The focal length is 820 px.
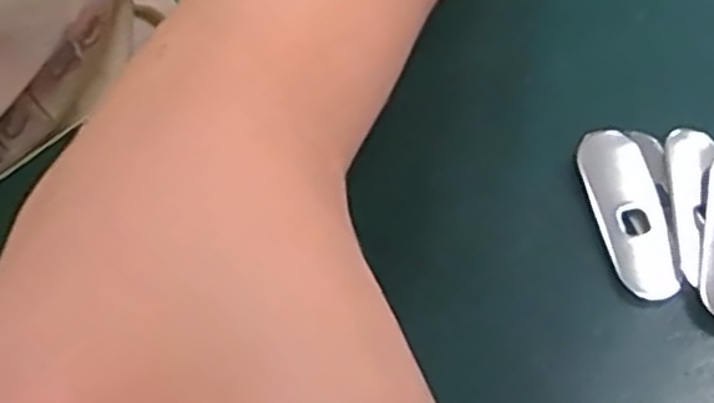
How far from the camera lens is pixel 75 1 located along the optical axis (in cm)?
25.7

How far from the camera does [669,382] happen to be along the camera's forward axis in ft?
0.655

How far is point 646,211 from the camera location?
21.8cm

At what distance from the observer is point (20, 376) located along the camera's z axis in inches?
4.08

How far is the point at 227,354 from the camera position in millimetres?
105

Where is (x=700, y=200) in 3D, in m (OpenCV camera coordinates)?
(0.095, 0.000, 0.215)

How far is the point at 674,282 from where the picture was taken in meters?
0.209

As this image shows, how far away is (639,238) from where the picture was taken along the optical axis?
21.3 centimetres

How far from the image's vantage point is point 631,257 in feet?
0.695

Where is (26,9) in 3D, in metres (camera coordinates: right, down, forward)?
(-0.091, -0.053, 0.237)

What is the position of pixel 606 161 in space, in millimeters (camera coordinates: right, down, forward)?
(71, -11, 225)

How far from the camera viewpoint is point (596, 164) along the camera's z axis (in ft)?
0.738
